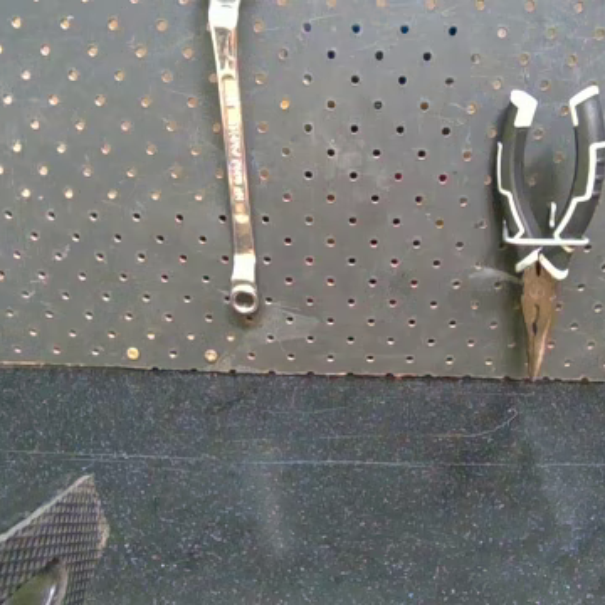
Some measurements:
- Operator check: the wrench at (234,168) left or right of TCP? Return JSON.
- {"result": "left"}
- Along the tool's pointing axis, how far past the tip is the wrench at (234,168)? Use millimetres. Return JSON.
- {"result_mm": 238}
